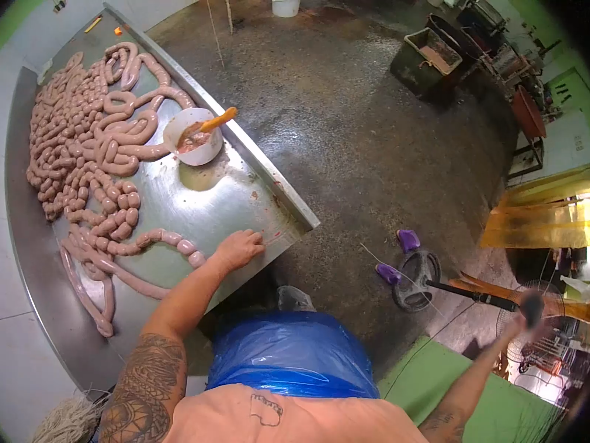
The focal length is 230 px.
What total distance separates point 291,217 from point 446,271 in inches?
59.59

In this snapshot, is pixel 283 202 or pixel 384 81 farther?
pixel 384 81

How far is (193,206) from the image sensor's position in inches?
24.35

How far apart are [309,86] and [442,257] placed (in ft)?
5.61

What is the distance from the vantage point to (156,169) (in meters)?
0.62

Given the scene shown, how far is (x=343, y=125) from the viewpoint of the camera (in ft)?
5.20

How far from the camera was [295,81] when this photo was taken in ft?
5.20

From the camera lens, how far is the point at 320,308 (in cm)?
144.4

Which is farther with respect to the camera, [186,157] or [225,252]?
[186,157]

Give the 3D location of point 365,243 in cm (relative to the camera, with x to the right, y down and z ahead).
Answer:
(47.9, 14.9, 148.9)

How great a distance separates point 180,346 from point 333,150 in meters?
1.51

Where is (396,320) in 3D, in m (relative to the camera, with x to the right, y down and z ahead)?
(0.773, 0.737, 1.465)

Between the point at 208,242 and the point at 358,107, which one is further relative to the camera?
the point at 358,107

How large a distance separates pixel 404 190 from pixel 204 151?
1.49 meters

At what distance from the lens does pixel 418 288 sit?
1.41 m

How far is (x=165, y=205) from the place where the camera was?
609 millimetres

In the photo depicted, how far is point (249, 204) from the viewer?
627 mm

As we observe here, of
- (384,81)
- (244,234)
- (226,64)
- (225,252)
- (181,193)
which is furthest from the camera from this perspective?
(384,81)

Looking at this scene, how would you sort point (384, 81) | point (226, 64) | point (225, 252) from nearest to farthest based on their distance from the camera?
point (225, 252), point (226, 64), point (384, 81)

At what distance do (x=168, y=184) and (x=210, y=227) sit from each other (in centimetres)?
20.2

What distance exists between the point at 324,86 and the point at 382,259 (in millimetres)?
1411

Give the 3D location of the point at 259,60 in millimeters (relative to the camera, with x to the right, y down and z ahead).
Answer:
(-277, -1396, 1586)

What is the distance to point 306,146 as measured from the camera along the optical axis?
1.52m
